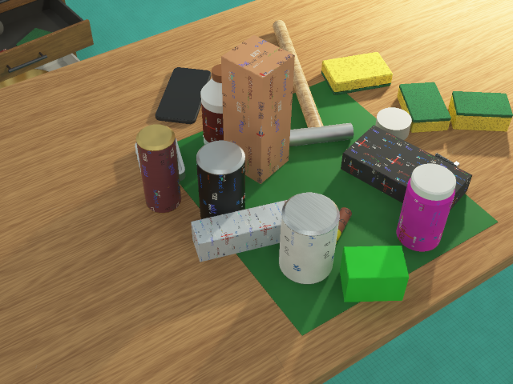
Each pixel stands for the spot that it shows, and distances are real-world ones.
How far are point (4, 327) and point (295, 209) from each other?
40.2 centimetres

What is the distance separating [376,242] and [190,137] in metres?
0.356

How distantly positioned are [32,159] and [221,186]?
1.163 feet

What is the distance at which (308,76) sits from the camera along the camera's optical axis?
1.257 metres

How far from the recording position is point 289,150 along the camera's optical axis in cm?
112.1

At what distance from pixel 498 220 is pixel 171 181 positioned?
48.3 centimetres

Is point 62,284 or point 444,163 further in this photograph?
point 444,163

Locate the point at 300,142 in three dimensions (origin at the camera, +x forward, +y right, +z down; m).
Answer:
(1.114, 0.071, -0.079)

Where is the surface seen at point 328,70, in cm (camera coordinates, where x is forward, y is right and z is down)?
(122.5, 12.7, -21.6)

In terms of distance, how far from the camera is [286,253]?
2.976 feet

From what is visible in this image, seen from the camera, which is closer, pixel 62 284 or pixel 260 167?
pixel 62 284

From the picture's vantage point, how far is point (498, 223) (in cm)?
101.8

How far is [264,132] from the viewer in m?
0.997

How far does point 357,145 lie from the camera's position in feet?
3.535

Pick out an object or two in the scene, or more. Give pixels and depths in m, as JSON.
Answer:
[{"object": "can", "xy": [308, 238], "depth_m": 0.863}, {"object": "box", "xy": [258, 104], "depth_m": 0.957}]

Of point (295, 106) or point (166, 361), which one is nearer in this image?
point (166, 361)

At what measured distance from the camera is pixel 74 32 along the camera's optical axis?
2.374 m

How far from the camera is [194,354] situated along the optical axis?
34.00 inches
